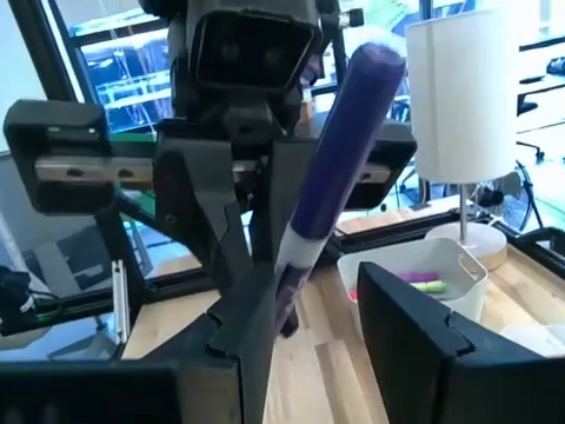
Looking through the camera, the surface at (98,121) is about 15.5 cm away.
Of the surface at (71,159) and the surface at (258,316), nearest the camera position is the surface at (258,316).
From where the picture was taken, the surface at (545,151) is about 353.8 cm away.
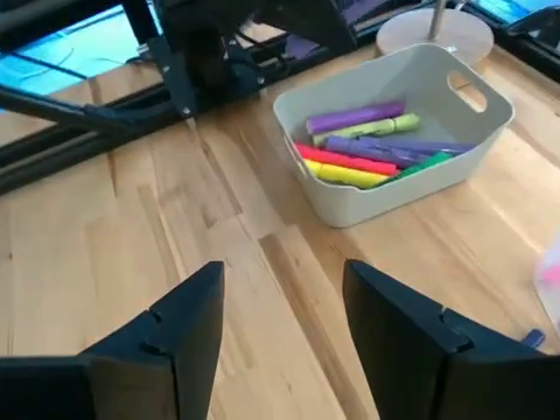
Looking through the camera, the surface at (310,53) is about 53.4 cm away.
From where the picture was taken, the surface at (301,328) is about 33.8 cm away.
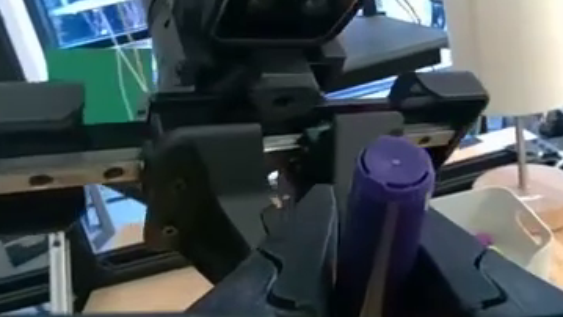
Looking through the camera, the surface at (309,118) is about 17.9 cm away.
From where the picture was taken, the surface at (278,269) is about 7.0 cm away.
